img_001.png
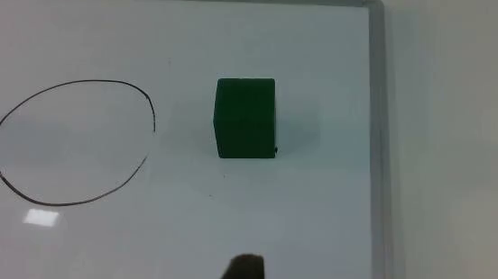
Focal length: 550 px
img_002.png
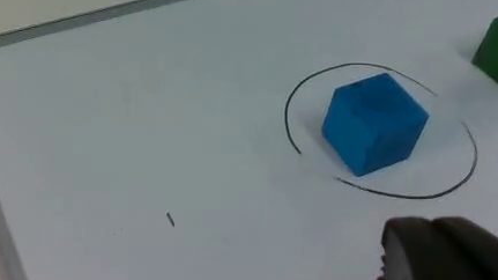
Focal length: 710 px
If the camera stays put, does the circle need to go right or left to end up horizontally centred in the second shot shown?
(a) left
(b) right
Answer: a
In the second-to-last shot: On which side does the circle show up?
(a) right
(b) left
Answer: b
